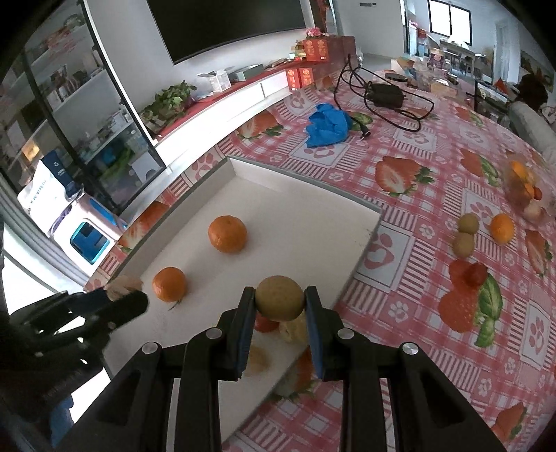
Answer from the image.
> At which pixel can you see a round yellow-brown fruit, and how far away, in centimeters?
<279, 298>, 11 cm
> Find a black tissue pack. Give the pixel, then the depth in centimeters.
no black tissue pack in view
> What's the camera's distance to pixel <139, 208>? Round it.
127 cm
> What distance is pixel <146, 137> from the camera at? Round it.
112 cm
